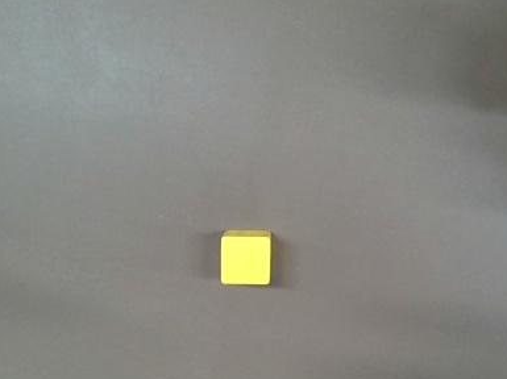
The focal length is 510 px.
Query: What's the camera's distance to the block @ 244,259? In centimetres, please.
Result: The range from the camera to the block @ 244,259 is 51.4 centimetres.
Query: Could a parallel gripper set to 10 centimetres close around the block @ 244,259? (yes/no)
Result: Yes
